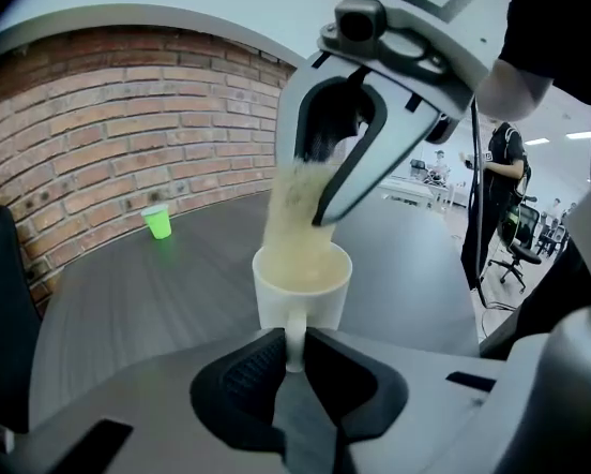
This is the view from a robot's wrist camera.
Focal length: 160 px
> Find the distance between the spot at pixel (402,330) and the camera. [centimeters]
16.4
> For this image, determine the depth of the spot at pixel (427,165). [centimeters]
319.1
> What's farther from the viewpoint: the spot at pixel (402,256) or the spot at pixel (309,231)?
spot at pixel (402,256)
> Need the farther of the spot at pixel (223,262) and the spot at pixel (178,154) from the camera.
spot at pixel (178,154)
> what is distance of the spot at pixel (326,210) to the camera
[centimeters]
10.3
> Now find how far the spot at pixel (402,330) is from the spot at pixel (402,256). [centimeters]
20.0
